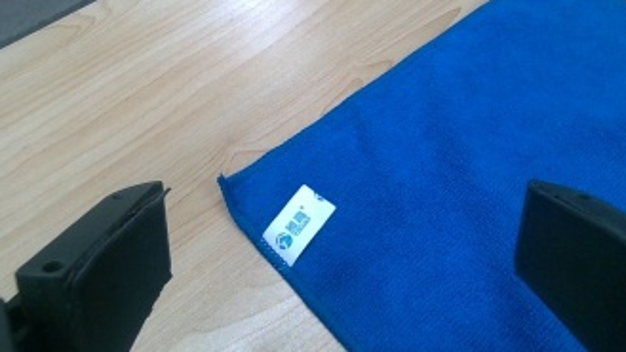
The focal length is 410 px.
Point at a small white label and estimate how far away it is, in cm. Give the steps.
Location: (307, 212)
Opposite edges: (276, 250), (319, 196)
Span in pixels = sqrt((319 - 276)^2 + (250 - 196)^2) = 69 px
Real span: about 3.5 cm
Depth = focal length * real span / span in pixels = 410 * 3.5 / 69 = 20.8 cm
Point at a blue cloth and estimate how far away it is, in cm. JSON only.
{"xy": [547, 94], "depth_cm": 23.9}
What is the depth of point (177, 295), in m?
0.188
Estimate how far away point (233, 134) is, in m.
0.233
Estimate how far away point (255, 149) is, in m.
0.228
